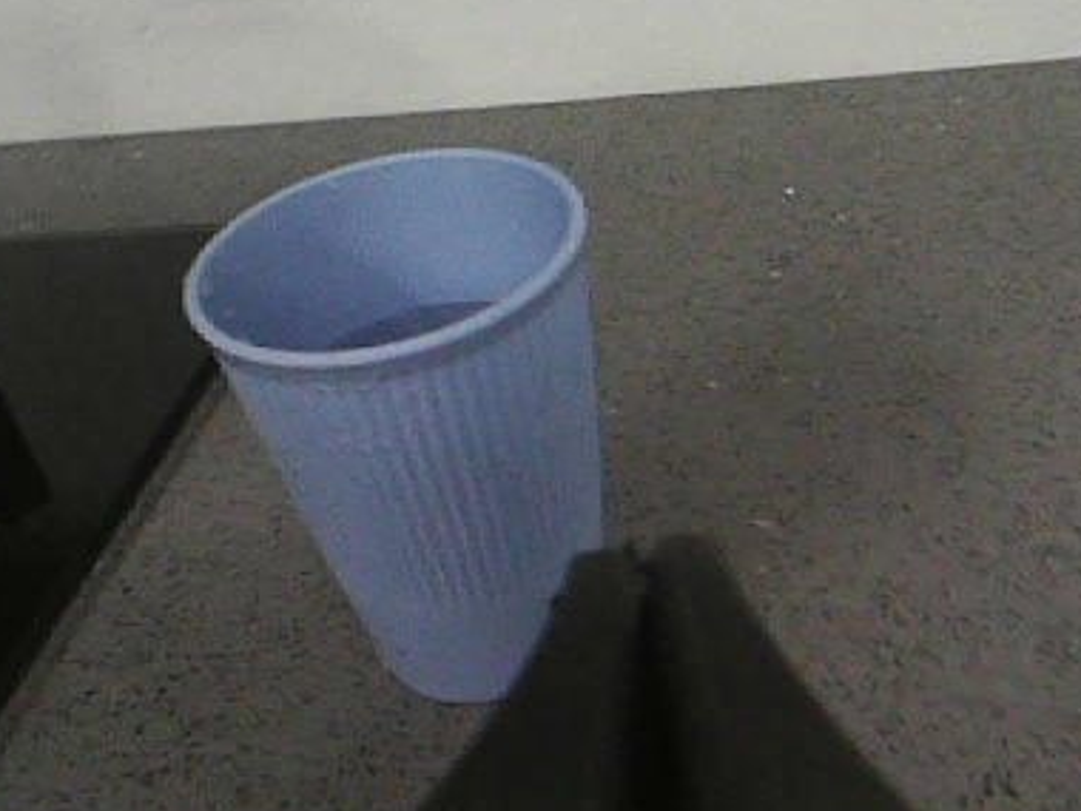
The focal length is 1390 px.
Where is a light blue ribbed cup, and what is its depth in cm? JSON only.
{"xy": [391, 311], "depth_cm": 32.6}
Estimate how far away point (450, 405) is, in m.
0.260
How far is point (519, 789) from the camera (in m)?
0.071
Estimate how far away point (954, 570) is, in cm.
33.2
